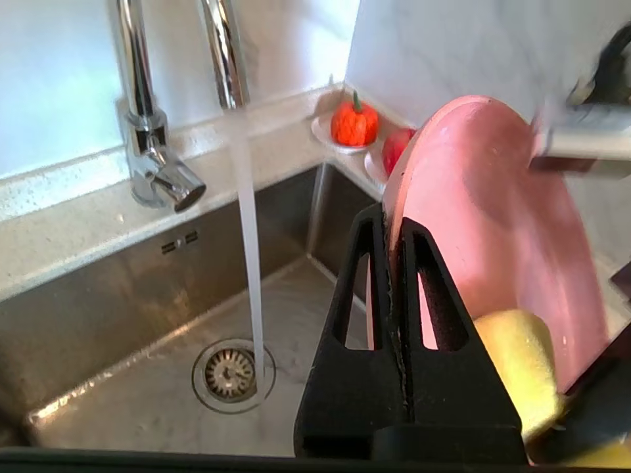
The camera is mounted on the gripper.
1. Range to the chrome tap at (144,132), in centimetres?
Looks like 47.1 cm.
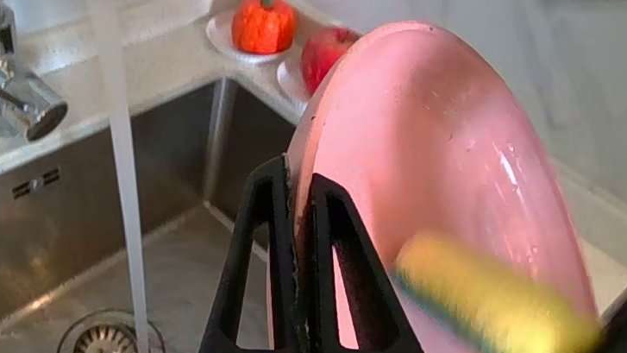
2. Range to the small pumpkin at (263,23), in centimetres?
Looks like 65.5 cm.
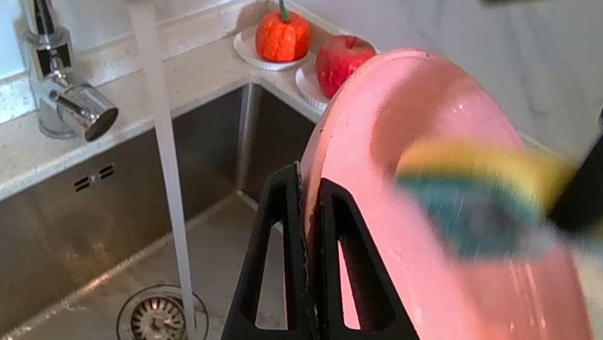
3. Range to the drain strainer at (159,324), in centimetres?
Looks like 63.6 cm.
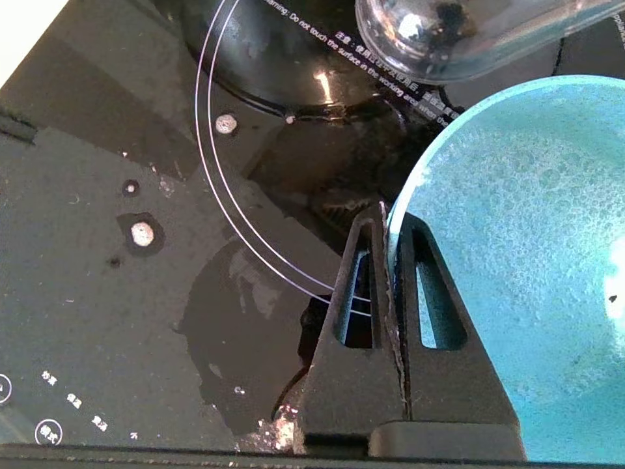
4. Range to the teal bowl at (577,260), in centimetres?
Looks like 15.6 cm.
